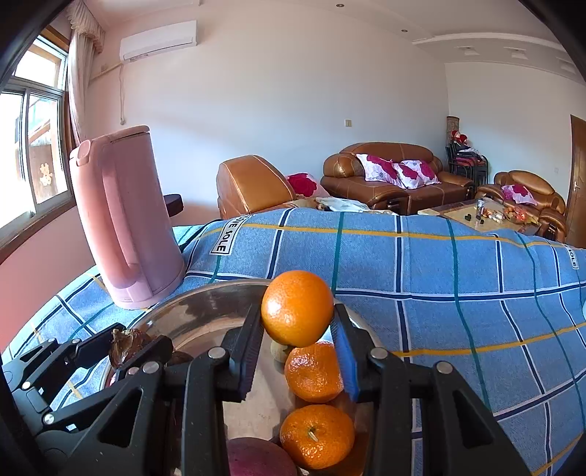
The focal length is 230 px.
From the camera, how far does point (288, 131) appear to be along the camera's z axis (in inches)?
86.79

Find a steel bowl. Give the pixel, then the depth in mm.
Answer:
[205,315], 219 mm

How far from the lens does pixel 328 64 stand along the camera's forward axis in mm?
1979

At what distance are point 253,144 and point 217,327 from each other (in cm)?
228.6

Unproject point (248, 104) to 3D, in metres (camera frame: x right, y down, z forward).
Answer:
(-0.486, -1.516, 1.920)

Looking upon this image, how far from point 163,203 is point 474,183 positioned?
3.847 meters

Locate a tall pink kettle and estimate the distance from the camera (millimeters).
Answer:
(125, 220), 199 millimeters

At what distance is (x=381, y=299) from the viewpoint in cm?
23.8

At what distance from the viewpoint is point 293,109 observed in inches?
83.32

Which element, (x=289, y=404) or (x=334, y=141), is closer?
(x=289, y=404)

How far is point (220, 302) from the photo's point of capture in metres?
0.224

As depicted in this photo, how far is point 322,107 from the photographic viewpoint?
2215 mm

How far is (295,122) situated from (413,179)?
146.3cm

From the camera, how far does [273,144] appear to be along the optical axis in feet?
7.233

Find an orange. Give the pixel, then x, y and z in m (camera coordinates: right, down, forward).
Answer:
(297, 308), at (0.001, 0.026, 0.100)

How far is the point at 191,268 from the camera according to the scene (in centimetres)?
30.8

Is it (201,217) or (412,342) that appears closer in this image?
(412,342)

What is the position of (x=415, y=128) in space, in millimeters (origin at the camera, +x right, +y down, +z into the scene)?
(1890, -1961, 2800)

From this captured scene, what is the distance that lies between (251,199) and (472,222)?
1.441m

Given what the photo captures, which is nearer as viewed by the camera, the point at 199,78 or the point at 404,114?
the point at 199,78
